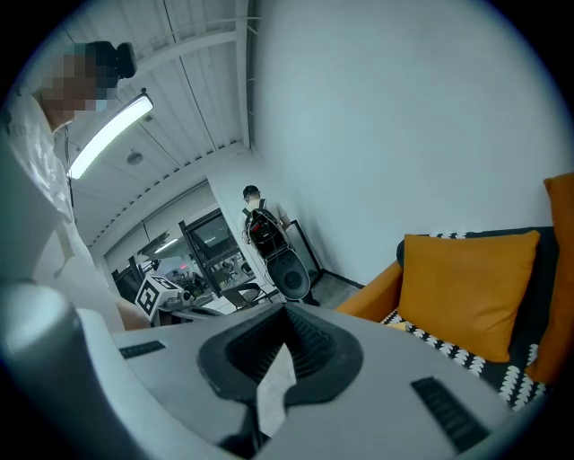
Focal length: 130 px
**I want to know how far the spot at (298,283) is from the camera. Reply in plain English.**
Looks like 47.0 inches.

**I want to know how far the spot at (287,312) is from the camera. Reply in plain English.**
Looks like 3.6 inches.

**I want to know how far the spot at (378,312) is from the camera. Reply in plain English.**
Looks like 20.1 inches.

